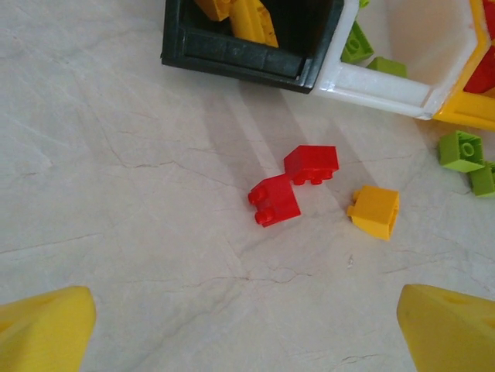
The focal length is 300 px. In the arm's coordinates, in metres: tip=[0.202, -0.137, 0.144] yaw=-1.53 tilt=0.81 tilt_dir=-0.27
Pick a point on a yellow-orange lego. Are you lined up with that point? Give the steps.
Yellow-orange lego: at (375, 210)
Going straight down, the gripper lands at: (188, 291)
Error right in the picture ~ 0.142 m
Error up in the picture ~ 0.059 m
Picture right, in the arm's axes = (cos(yaw), sin(yaw)) = (cos(-1.53), sin(-1.53)) = (0.041, -0.999)
Picture up, in the arm's axes = (-sin(yaw), cos(yaw)) = (0.999, 0.041)
Move = error right * picture right + error up * picture up = 0.142 * (0.041, -0.999) + 0.059 * (0.999, 0.041) = (0.065, -0.139) m
Target = tip + move = (0.202, -0.137) + (0.065, -0.139) = (0.267, -0.276) m
Length of the move = sqrt(0.065**2 + (-0.139)**2) = 0.153 m
Lined up (within 0.02 m)? 0.153 >= 0.02, so no
